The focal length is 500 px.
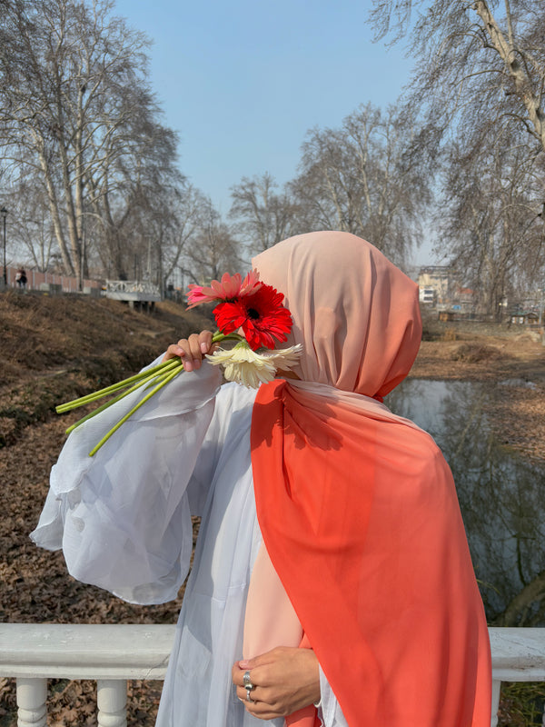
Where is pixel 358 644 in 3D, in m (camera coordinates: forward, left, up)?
(1.09, -0.19, -0.61)

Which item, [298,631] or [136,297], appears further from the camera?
[136,297]

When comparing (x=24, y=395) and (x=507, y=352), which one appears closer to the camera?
(x=24, y=395)

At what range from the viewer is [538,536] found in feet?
18.4

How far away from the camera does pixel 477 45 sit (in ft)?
27.6

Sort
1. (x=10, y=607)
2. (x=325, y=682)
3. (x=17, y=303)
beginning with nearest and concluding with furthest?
1. (x=325, y=682)
2. (x=10, y=607)
3. (x=17, y=303)

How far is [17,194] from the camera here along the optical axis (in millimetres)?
21219

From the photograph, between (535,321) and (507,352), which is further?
(535,321)

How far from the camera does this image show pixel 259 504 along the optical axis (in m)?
1.16

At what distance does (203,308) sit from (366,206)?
16819 mm

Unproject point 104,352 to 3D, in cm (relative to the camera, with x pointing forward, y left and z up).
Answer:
(1509, 505, 34)

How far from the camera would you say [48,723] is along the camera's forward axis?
9.88ft

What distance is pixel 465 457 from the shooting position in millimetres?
8328

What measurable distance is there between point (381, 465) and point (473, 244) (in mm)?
10404

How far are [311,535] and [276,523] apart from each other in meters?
0.08

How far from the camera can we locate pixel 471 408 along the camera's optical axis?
12.4 meters

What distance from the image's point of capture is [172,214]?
27.8m

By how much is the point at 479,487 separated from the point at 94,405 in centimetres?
763

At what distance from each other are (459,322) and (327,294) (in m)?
34.6

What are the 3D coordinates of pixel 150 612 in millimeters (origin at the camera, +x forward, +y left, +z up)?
(4254, 1032, -2098)

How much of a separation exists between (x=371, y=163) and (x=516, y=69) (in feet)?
70.0

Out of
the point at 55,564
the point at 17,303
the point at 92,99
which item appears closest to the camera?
the point at 55,564

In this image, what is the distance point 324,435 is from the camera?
47.0 inches
